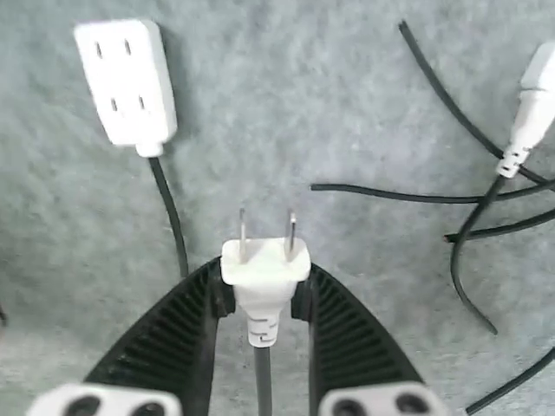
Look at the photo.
- What's the straight distance from the white two-prong plug near (264, 258) over to the spot at (231, 320)? Use a full sentence.
- The 3D distance between the white two-prong plug near (264, 258) and the spot at (231, 320) comes to 139 mm.
- Next, the distance between the spot at (59, 327) and the spot at (496, 215). Use a full sentence.
- A string stretched from the spot at (59, 327) to the spot at (496, 215) would measure 266 mm.
- I'd like the distance from the camera to the white two-prong plug near (264, 258). Use a full sentence.
- Relative to the camera, the white two-prong plug near (264, 258) sits at a depth of 121 mm.
